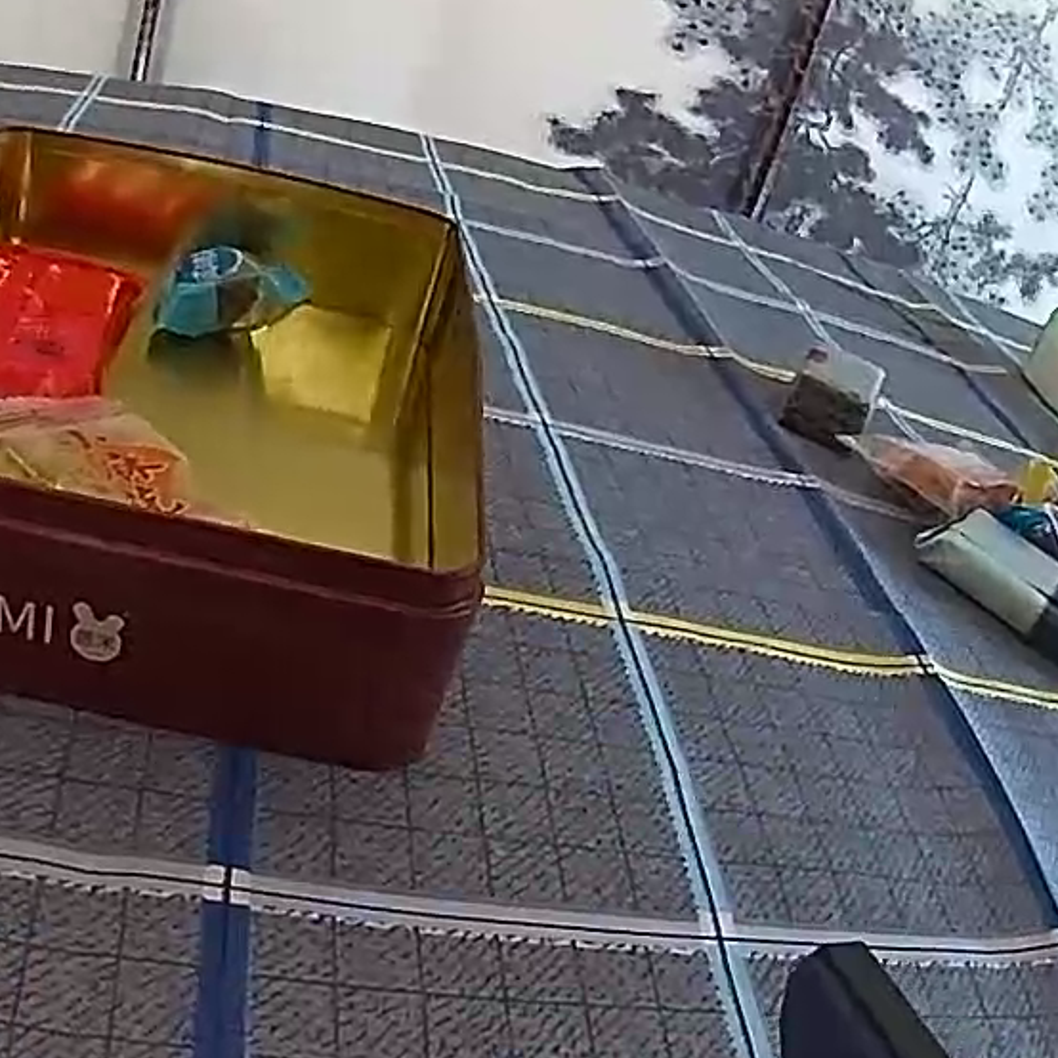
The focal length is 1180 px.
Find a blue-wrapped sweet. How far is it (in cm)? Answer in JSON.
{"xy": [214, 285], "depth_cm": 38.0}
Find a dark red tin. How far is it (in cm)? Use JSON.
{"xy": [67, 591], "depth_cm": 22.9}
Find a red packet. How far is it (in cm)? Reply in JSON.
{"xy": [20, 323], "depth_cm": 34.8}
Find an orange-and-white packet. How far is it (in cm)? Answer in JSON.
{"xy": [86, 457], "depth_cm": 28.4}
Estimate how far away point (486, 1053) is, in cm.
20.3
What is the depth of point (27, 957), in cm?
19.5
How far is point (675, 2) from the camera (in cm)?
78.9
